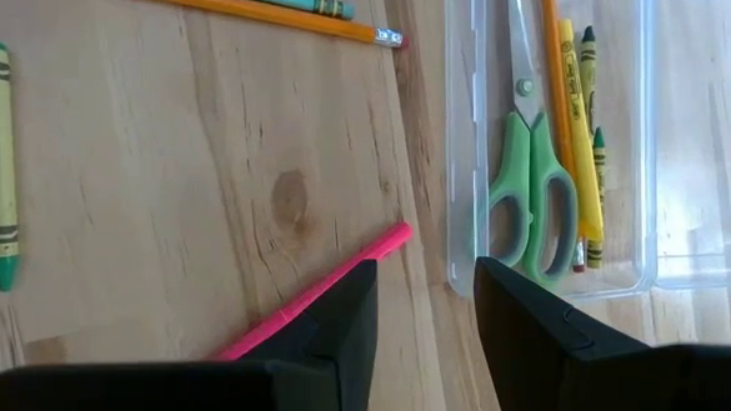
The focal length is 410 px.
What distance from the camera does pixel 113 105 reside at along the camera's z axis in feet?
0.564

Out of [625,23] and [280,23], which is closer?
[280,23]

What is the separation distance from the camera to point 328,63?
0.668 feet

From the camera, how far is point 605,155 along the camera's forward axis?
0.835 ft

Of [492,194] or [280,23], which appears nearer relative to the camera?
[280,23]

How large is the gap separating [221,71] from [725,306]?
40.7cm

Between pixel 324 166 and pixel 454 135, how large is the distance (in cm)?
7.7

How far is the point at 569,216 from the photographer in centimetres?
24.4

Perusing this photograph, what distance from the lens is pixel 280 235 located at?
196mm

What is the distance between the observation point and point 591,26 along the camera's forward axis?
0.841ft

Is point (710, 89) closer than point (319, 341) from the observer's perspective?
No

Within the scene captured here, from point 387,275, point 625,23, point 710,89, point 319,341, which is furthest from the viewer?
point 710,89

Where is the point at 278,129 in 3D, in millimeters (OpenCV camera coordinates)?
(-41, -36, 195)

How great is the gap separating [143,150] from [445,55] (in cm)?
15.8

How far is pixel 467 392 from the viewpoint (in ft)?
0.764

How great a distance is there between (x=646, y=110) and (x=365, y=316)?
301 mm

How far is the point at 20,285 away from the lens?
0.162 m

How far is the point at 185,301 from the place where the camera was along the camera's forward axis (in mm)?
182

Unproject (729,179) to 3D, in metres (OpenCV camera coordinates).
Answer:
(0.297, -0.021, 0.317)

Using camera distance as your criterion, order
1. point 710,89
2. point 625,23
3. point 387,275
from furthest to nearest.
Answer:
point 710,89
point 625,23
point 387,275

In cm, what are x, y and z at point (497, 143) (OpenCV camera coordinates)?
(7.8, -3.7, 23.7)

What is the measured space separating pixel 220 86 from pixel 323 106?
0.156ft

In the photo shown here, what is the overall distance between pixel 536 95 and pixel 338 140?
0.129 metres
